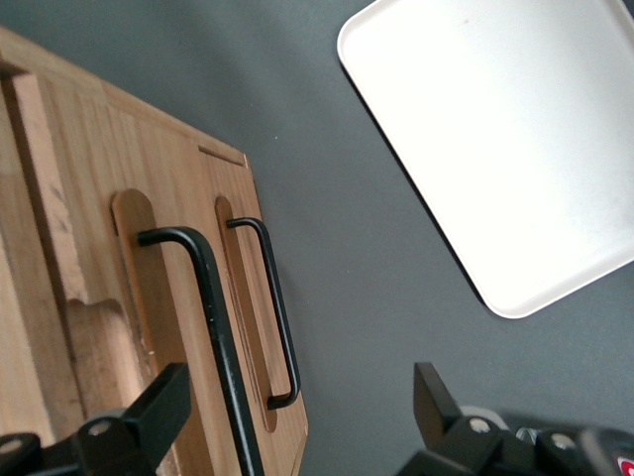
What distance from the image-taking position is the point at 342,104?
1.417 ft

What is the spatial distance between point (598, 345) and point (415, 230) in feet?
0.790

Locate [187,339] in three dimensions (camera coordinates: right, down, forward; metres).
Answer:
(-0.075, 0.057, 0.214)

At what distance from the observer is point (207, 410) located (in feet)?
0.708

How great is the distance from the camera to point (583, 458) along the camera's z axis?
0.084 metres

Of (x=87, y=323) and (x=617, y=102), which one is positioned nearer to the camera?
(x=87, y=323)

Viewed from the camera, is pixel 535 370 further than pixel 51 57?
Yes

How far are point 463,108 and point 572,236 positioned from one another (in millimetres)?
184

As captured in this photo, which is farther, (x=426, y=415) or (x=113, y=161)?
(x=113, y=161)

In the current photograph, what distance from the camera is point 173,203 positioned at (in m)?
0.236

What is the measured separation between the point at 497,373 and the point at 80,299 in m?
0.436

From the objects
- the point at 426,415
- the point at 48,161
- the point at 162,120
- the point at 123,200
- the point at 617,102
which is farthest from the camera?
the point at 617,102

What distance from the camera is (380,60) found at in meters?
0.421

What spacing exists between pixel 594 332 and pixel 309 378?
1.081 feet

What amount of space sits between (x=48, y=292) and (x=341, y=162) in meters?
0.341

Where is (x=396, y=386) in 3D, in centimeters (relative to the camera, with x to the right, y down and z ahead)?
(9.0, 17.6, 45.3)

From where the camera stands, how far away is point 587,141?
1.330 feet

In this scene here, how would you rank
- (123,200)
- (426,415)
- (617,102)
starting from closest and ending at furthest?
(426,415), (123,200), (617,102)

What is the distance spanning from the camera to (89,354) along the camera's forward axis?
151 millimetres

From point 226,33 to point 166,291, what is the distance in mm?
356

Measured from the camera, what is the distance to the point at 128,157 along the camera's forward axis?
19.7cm

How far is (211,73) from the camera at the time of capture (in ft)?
1.463

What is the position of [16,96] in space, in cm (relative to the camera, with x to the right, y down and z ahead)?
(-11.4, -5.3, 14.2)
